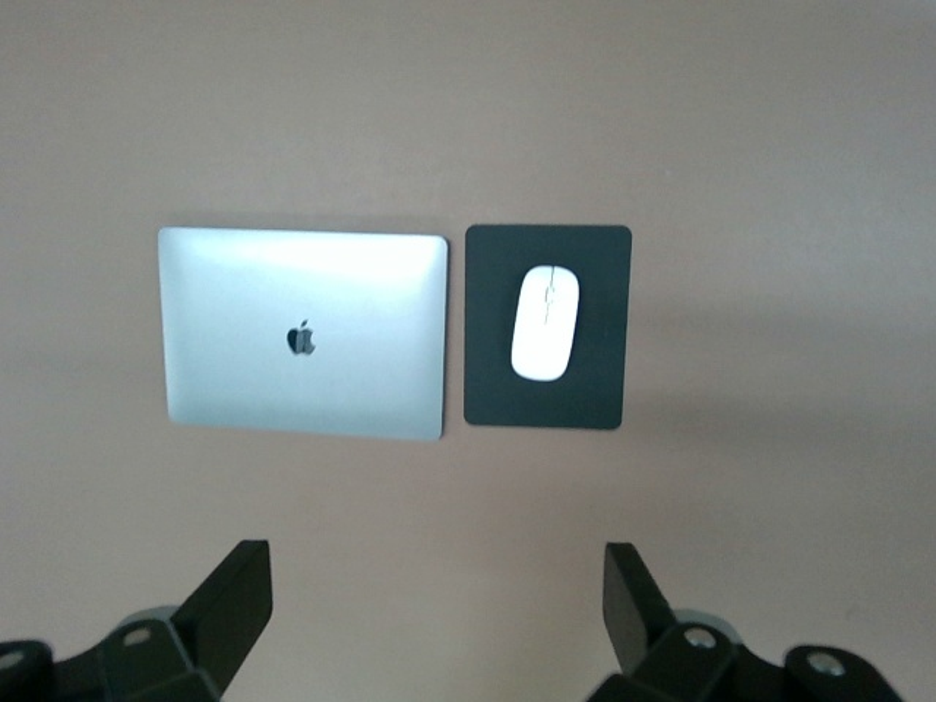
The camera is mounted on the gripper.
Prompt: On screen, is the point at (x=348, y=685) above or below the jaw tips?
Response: The point at (x=348, y=685) appears below the jaw tips in the picture.

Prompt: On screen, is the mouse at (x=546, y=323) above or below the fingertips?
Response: The mouse at (x=546, y=323) appears above the fingertips in the image.

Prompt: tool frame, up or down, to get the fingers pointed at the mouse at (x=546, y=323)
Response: Go up.

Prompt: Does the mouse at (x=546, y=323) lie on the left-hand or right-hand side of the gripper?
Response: The mouse at (x=546, y=323) lies to the gripper's right.

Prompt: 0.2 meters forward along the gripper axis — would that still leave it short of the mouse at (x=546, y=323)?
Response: Yes.

